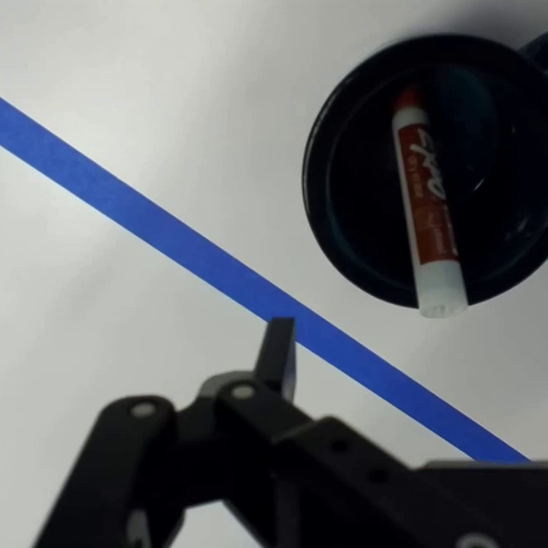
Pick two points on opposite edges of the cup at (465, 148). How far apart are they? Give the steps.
Physical span ≈ 9.7 cm
Opposite edges: (457, 35), (477, 302)
Span in pixels = √((477 − 457)² + (302 − 35)²) = 268 px
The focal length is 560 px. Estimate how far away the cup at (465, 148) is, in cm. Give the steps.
Distance from the camera = focal length × physical span ÷ span in pixels = 560 × 9.7 ÷ 268 = 20.3 cm
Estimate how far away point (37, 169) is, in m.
0.298
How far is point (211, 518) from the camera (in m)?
0.419
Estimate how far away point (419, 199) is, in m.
0.223
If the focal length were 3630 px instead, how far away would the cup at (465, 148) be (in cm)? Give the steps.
Distance from the camera = focal length × physical span ÷ span in pixels = 3630 × 9.7 ÷ 268 = 131.4 cm
